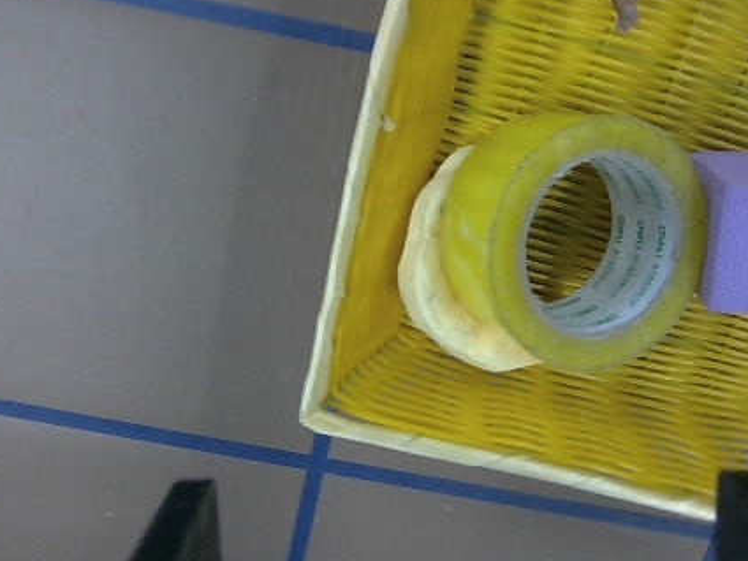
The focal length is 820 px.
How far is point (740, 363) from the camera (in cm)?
43.7
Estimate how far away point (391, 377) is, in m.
0.405
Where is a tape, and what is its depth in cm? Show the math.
Pixel: (630, 303)
Opposite edges: (415, 239), (704, 246)
Apparent size = sqrt((704 - 415)^2 + (246 - 239)^2) = 289 px
Actual size ≈ 12.7 cm
Distance from the camera = focal length * actual size / apparent size = 820 * 12.7 / 289 = 36.0 cm
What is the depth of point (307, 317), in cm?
44.0
